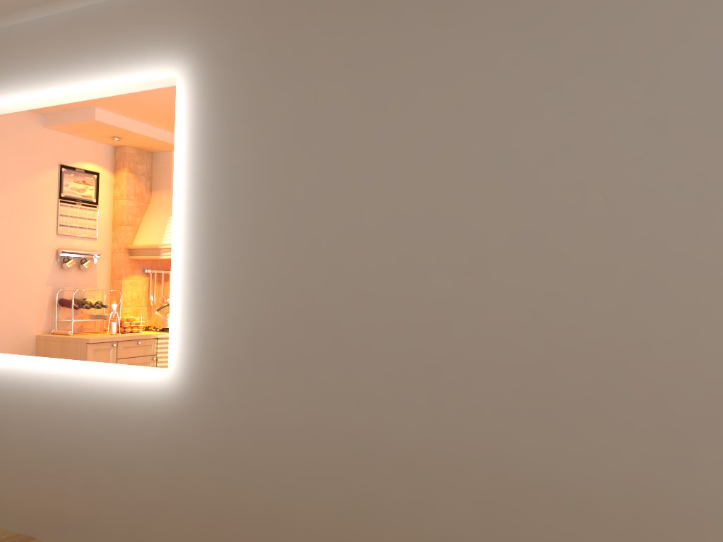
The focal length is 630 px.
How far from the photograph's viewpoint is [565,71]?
213 cm

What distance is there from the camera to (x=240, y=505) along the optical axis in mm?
2638

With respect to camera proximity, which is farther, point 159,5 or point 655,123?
point 159,5

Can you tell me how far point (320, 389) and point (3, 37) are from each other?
2692 mm

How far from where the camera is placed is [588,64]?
82.5 inches

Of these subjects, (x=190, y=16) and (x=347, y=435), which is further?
(x=190, y=16)

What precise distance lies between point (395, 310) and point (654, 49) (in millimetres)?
1236

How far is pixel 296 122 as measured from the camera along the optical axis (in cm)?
259

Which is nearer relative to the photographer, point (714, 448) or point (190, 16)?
point (714, 448)

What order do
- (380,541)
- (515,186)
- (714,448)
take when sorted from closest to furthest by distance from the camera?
(714,448) < (515,186) < (380,541)

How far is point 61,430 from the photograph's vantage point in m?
3.13

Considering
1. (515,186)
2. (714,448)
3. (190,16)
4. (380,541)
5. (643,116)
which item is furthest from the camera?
(190,16)

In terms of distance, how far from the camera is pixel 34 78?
3317mm

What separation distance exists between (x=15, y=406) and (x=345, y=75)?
243cm

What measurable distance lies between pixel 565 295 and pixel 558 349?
0.18 m

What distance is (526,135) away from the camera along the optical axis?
218cm

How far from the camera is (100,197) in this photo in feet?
18.8

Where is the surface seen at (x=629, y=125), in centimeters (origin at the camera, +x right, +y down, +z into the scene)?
(87, -47, 203)

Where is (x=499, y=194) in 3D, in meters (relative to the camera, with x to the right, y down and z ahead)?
(0.49, -0.27, 2.21)

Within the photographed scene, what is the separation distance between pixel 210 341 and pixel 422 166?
1201 millimetres

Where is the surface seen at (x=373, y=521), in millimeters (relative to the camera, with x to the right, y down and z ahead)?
(47, 951, 2371)

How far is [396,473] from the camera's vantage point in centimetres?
234

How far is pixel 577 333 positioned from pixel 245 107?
1.65 meters
